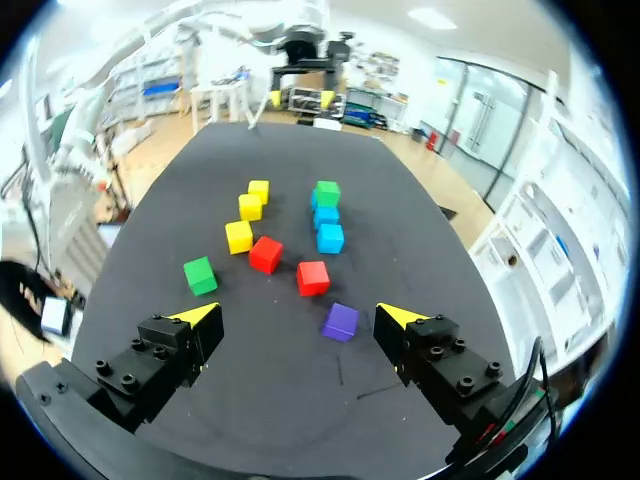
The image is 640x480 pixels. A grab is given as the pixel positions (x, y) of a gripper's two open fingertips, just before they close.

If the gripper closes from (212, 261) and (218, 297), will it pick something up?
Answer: Yes

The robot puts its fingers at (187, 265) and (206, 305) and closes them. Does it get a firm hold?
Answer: Yes

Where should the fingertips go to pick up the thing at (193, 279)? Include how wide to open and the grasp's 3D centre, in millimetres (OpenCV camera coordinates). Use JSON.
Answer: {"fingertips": [[183, 288], [222, 274]], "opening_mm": 52, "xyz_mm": [-125, 58, 228]}

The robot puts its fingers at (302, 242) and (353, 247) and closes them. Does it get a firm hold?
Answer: Yes

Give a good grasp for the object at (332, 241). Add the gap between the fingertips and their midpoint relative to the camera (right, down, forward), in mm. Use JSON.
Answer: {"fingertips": [[310, 241], [345, 244]], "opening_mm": 53, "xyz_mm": [32, 14, 308]}

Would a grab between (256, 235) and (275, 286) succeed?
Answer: No

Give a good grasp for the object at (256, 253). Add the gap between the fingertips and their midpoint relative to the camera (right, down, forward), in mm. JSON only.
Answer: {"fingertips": [[237, 273], [293, 249]], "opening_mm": 84, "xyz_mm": [-51, 36, 267]}

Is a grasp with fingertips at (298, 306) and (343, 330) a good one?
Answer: No

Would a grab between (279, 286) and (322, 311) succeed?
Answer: No

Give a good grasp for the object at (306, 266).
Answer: [[289, 284], [330, 280]]

